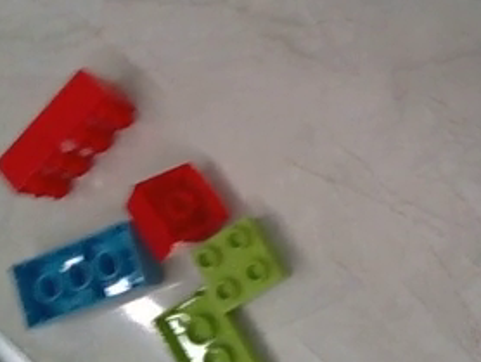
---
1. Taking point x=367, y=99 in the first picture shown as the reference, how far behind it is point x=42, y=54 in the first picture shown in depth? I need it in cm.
6 cm
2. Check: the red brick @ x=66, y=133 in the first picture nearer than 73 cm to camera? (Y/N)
Y
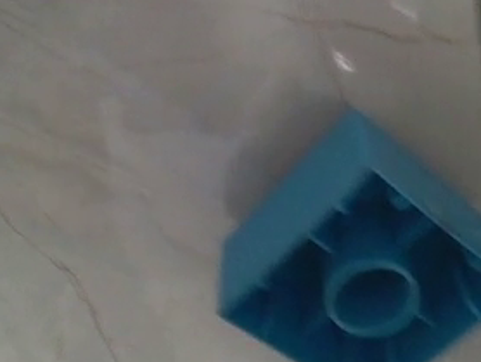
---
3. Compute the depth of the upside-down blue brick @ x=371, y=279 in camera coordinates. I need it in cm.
10 cm
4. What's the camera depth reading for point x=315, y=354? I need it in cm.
10 cm
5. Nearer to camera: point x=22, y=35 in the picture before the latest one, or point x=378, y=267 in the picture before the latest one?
Point x=378, y=267 in the picture before the latest one
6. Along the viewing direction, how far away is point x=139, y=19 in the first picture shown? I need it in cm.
34 cm
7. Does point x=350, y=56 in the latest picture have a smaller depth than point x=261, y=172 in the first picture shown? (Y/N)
Y
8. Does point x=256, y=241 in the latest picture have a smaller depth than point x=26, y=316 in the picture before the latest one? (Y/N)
Y
